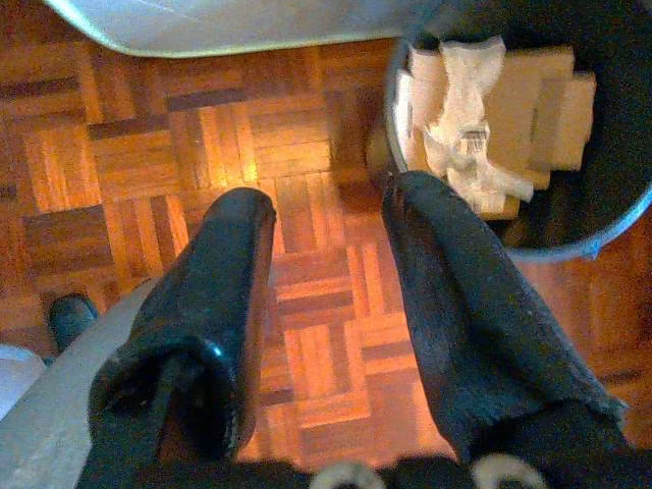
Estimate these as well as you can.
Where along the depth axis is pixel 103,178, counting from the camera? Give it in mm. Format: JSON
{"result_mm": 646}

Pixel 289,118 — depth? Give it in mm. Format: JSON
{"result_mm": 653}

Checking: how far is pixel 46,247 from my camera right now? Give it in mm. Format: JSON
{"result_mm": 653}

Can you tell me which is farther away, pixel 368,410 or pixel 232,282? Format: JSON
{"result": "pixel 368,410"}

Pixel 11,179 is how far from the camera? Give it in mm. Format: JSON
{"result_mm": 641}

